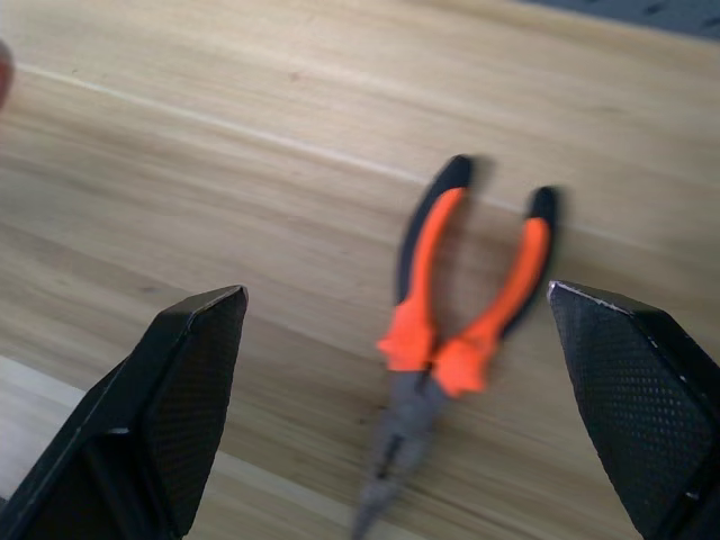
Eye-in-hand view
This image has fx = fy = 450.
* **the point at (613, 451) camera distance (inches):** 3
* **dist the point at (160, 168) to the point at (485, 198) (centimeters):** 16
